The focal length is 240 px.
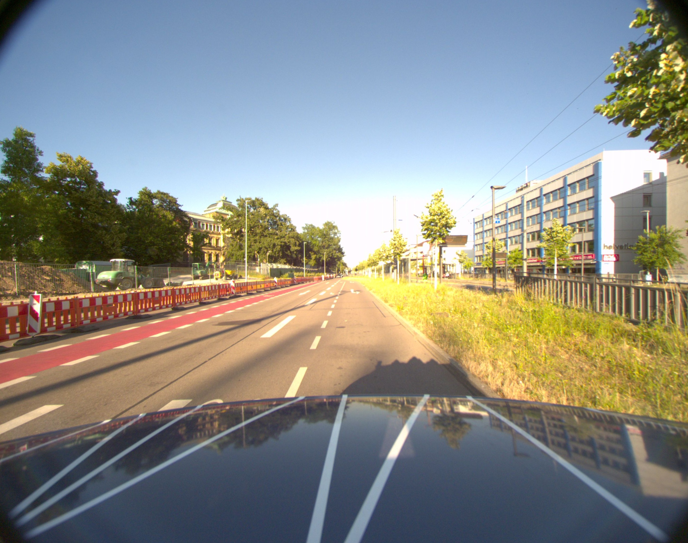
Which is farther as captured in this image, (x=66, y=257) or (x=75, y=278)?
(x=66, y=257)

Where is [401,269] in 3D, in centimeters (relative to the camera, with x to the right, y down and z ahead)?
(642, -57, 2765)

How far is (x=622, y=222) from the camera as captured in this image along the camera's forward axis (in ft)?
117

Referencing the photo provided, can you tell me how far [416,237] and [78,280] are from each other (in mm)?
25918

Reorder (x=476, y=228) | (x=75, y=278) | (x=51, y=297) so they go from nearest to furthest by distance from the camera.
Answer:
(x=51, y=297), (x=75, y=278), (x=476, y=228)

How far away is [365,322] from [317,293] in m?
12.6

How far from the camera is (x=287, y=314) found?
10308 mm

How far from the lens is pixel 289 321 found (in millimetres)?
8610

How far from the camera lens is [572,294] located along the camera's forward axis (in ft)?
20.8

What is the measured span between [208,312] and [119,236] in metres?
36.6

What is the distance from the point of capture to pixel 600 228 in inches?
1407

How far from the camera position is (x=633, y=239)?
35.6 metres

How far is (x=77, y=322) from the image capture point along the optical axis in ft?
25.2

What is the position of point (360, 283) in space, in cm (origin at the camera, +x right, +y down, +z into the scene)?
(219, 128, 3484)

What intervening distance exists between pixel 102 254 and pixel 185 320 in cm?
3781

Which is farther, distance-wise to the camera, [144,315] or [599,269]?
[599,269]

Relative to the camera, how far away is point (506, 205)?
57.1m

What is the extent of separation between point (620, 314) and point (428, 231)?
27.5ft

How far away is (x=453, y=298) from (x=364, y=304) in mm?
4267

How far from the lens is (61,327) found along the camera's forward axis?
28.1 ft

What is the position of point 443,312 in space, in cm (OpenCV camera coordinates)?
(348, 135, 854)

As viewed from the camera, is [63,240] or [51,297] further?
[63,240]

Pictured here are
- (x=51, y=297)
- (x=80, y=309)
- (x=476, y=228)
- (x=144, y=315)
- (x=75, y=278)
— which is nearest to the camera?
(x=80, y=309)
